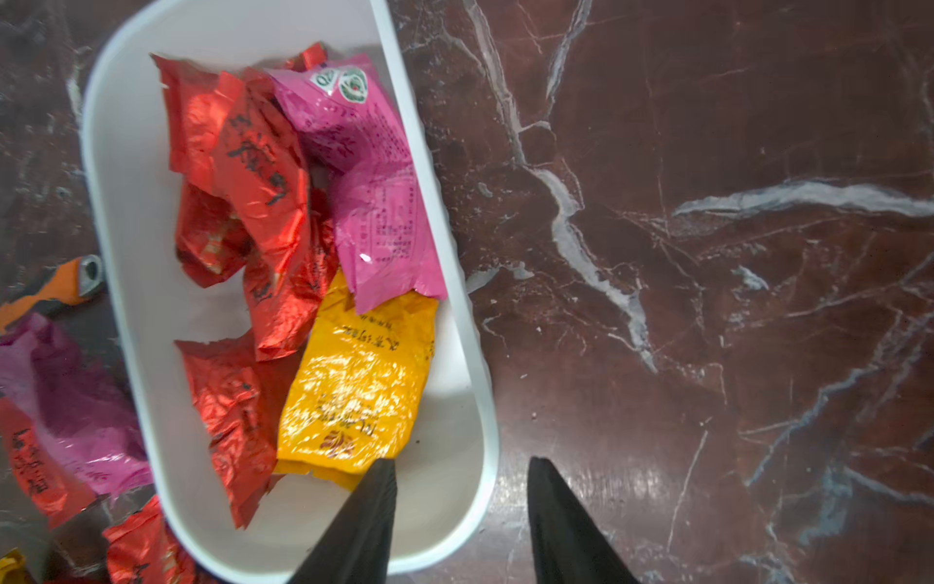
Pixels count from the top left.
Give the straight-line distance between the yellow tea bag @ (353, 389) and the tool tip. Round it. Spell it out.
three inches

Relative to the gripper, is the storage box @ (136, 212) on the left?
yes

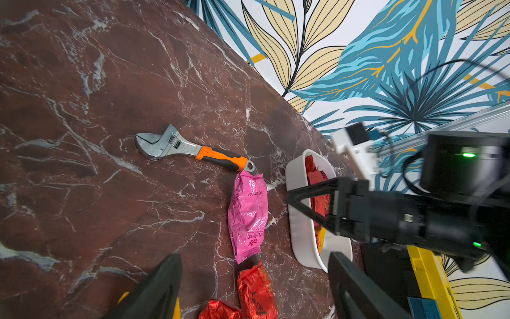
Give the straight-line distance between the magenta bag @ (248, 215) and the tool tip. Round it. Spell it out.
seven inches

